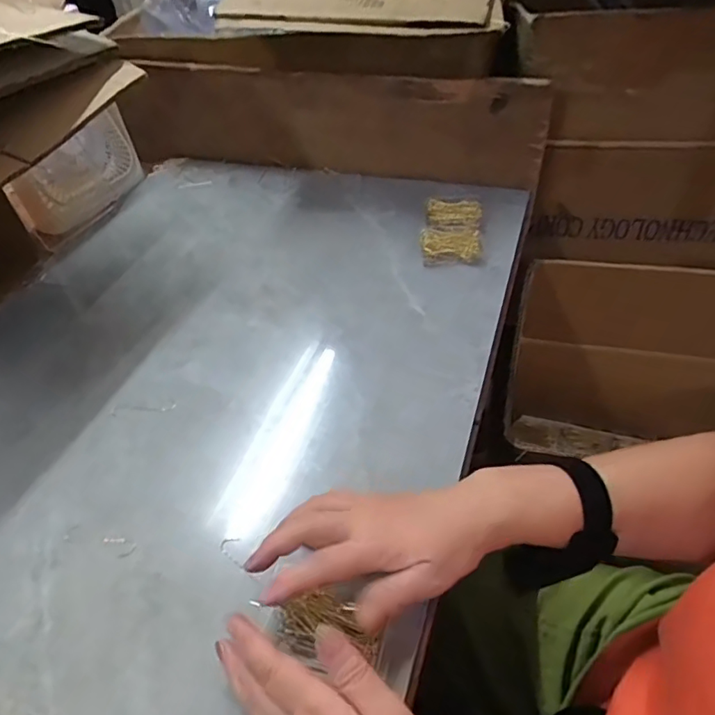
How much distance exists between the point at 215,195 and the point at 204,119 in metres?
0.153

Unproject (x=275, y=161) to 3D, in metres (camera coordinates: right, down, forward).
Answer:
(-0.142, -0.339, 0.917)

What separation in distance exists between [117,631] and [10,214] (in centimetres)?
56.1

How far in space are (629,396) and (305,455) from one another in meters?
0.669

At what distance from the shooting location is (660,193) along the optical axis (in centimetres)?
76.2

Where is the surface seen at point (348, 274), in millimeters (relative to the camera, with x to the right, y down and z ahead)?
(-12, -104, 666)

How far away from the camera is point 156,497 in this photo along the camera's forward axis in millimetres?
458

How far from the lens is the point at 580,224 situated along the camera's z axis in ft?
2.670

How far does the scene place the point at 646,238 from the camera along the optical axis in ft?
2.647

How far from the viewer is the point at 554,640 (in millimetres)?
508

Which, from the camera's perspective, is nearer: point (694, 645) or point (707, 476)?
point (694, 645)

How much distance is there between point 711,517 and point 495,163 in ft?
1.830

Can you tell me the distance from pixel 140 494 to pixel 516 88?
650 mm

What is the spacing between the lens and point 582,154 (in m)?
0.752

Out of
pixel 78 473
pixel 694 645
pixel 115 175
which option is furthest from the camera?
pixel 115 175

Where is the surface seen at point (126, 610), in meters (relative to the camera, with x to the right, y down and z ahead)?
(-0.171, 0.186, 0.392)

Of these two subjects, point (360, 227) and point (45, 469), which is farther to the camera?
point (360, 227)

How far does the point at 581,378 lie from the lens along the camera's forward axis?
914 mm

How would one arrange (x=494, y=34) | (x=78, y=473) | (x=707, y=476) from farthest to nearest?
(x=494, y=34) → (x=78, y=473) → (x=707, y=476)

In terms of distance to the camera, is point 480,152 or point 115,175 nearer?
point 480,152

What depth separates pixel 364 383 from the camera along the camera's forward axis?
0.528 m

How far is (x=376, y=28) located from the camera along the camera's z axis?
64.9cm

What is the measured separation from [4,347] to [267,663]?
1.678 feet
